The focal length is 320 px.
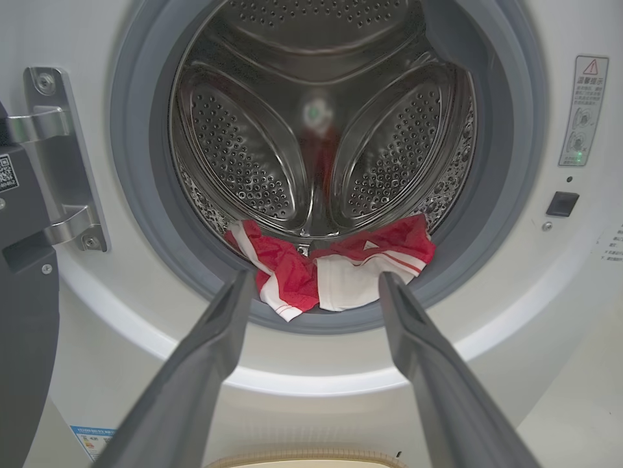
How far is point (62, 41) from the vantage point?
0.650 feet

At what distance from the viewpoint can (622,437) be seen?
533mm

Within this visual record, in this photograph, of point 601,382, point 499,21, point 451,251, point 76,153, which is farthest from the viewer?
point 601,382

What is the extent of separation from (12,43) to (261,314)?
26.0cm

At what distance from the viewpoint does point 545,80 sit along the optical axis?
212mm

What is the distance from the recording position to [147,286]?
0.938ft

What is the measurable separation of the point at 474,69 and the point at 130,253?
1.013 ft

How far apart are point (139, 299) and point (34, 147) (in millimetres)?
147

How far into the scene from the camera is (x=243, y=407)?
34.1 centimetres

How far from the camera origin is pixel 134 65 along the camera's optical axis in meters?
0.205

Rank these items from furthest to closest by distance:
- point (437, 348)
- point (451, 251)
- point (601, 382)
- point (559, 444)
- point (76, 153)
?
point (601, 382) > point (559, 444) > point (451, 251) > point (76, 153) > point (437, 348)

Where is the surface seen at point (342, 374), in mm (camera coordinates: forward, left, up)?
(339, -35, -155)

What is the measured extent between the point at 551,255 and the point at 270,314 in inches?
10.37

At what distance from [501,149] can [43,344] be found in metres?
0.362

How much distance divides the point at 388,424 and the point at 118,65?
0.432 meters

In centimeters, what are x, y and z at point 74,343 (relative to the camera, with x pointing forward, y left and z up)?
(29.4, 22.5, -10.4)

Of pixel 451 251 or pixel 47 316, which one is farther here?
pixel 451 251

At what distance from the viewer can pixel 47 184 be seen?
0.707 feet

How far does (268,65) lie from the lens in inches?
19.65

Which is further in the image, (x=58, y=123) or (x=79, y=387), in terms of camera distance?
(x=79, y=387)

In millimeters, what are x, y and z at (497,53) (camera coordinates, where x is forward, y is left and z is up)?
(200, -119, 115)

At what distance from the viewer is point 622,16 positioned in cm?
18.7

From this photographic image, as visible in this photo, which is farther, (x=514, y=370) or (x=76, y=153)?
(x=514, y=370)
